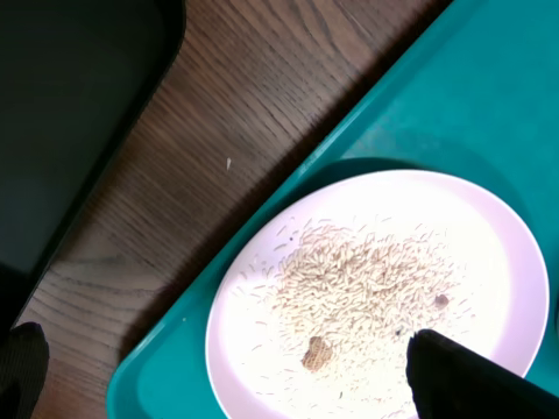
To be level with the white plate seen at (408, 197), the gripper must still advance 0.106 m.
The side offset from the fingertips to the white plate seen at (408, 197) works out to 0.092 m to the right.
